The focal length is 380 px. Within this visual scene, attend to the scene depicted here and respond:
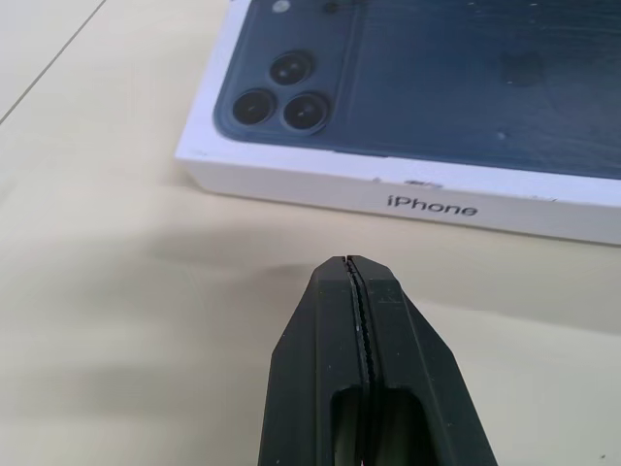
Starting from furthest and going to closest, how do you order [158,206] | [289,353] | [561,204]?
1. [158,206]
2. [561,204]
3. [289,353]

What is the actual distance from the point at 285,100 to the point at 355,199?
0.037m

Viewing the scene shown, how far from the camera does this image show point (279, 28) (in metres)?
0.125

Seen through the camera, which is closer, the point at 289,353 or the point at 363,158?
the point at 289,353

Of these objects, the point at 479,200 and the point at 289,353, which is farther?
the point at 479,200

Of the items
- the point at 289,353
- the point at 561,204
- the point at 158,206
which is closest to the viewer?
the point at 289,353

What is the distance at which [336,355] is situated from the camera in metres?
0.061

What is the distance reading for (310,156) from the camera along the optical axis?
10.8cm

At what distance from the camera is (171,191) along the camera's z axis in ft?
0.447

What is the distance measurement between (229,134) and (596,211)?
102 millimetres

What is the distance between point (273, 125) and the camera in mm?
113

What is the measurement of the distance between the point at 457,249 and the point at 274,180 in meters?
0.060

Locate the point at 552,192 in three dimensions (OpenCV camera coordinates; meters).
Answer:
(0.061, -0.010, 0.095)

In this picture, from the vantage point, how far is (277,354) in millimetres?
67

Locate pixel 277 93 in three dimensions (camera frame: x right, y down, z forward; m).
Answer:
(-0.010, -0.043, 0.117)

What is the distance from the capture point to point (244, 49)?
0.124 m

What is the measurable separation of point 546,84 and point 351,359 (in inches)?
3.82

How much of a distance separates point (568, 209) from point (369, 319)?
67 millimetres

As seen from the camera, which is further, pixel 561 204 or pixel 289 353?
pixel 561 204

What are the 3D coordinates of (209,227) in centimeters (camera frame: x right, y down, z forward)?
(-3.4, -0.2, 12.8)

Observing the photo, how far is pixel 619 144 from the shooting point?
0.321 feet

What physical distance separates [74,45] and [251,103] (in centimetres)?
12.1

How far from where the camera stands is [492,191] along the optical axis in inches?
3.83
